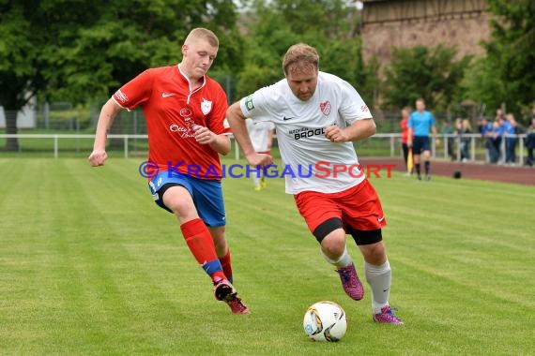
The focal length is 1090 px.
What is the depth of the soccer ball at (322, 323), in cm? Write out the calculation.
Endpoints: (302, 321), (347, 321)
Physical size ≈ 28.8 cm
Apparent size = 347 - 302 = 45 px
Depth = focal length * physical size / apparent size = 1090 * 28.8 / 45 = 697.6 cm
